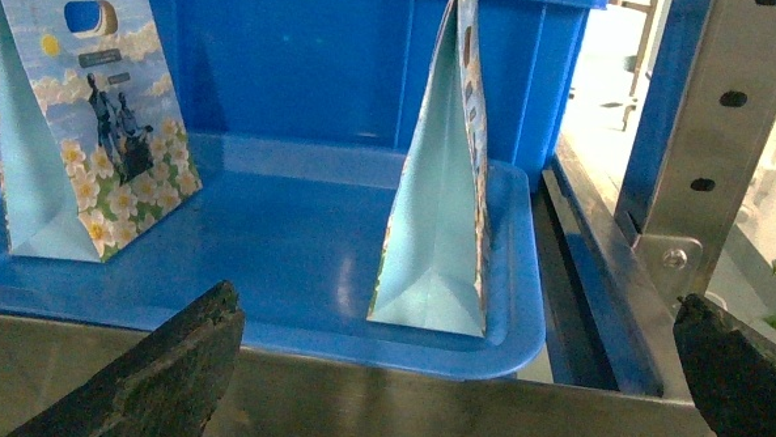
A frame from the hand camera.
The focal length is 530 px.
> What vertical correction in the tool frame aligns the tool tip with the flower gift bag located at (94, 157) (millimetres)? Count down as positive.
+69
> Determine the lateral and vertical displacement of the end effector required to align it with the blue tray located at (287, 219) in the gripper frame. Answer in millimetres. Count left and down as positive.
(+101, +140)
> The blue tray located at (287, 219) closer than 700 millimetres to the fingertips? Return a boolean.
True
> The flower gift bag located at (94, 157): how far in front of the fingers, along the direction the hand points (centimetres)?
18.7
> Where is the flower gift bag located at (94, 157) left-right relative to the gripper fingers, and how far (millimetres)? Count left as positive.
+194
